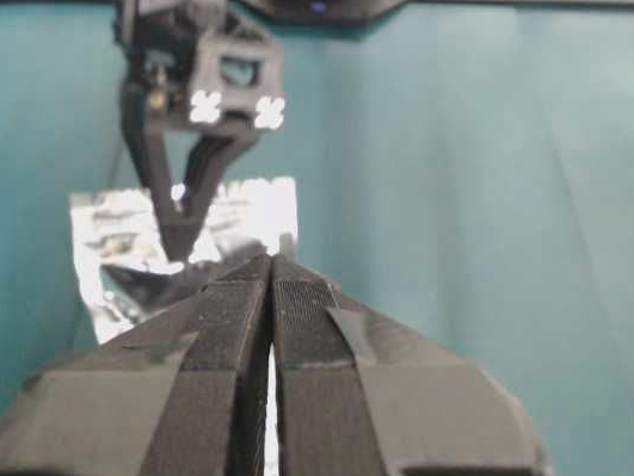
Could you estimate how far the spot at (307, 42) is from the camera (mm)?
661 mm
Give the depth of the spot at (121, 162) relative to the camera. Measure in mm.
562 mm
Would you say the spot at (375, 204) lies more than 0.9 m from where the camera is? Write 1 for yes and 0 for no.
0
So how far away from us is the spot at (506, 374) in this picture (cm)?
44.1 cm
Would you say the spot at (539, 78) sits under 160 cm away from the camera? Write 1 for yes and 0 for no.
1
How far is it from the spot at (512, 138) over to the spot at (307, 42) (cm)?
20.2 cm
